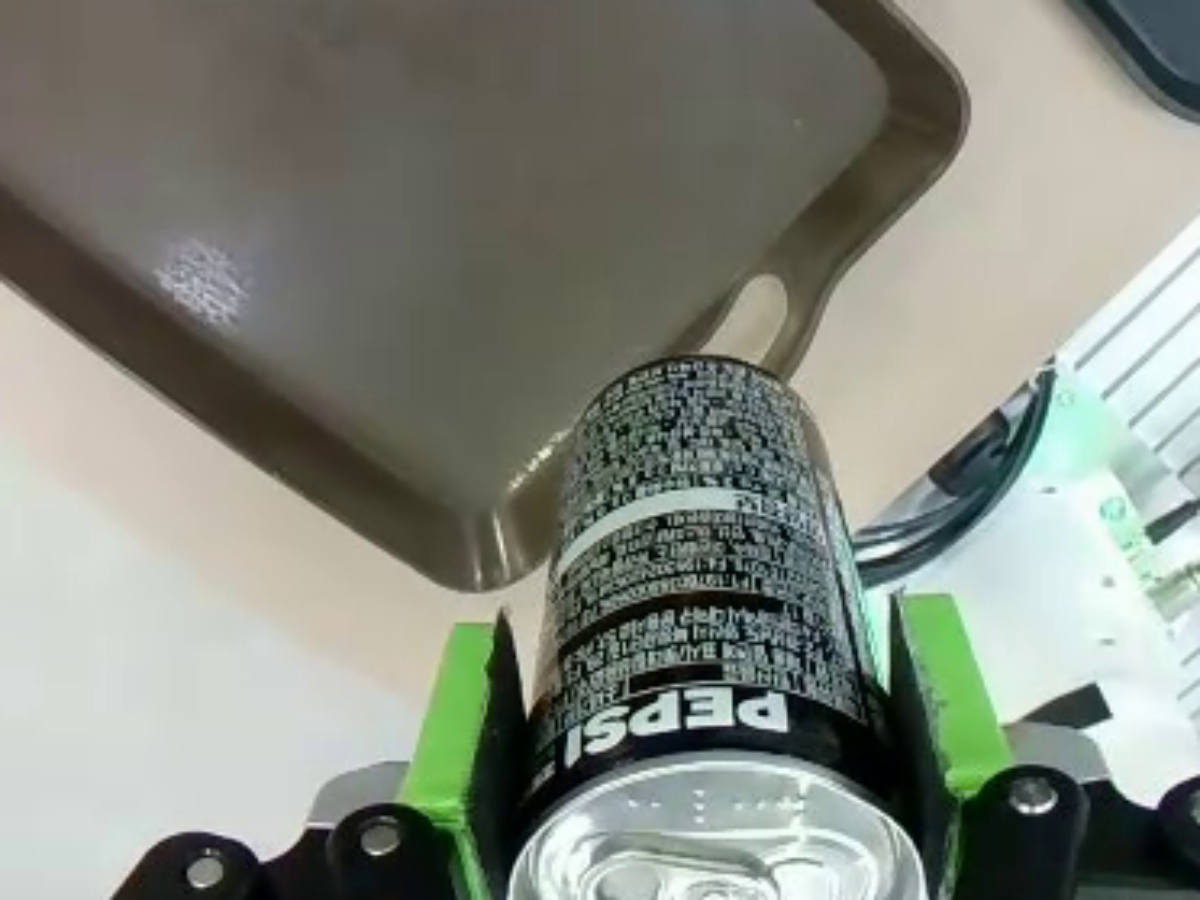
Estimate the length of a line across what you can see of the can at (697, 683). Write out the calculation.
Physical span ~ 4.1 cm
Edges: (540, 683), (879, 683)
Span in pixels = 879 - 540 = 339 px
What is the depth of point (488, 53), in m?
0.393
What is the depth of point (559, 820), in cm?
11.7
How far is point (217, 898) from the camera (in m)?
0.092
